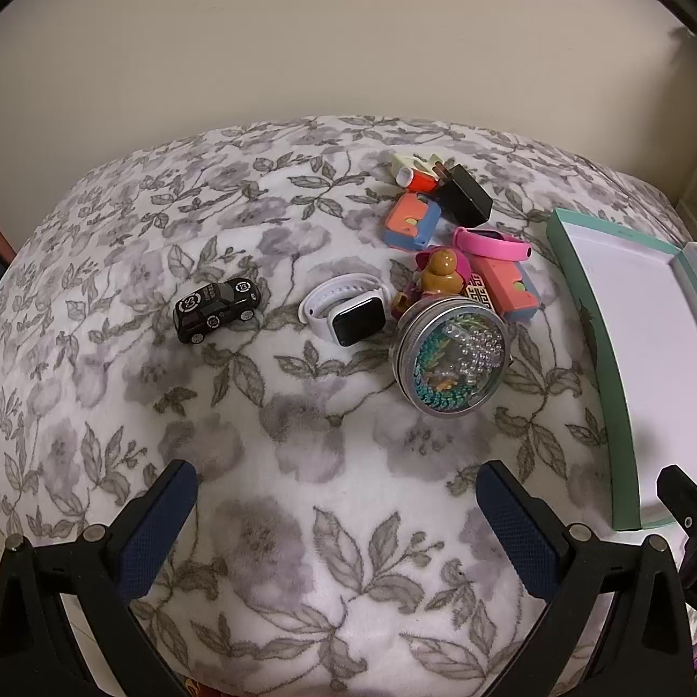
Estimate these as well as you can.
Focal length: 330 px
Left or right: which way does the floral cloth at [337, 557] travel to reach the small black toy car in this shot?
Left
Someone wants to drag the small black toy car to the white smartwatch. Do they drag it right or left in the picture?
Right
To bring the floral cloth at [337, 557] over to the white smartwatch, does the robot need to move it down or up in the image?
Up
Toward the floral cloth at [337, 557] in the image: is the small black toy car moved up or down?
Down
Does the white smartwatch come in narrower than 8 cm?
Yep
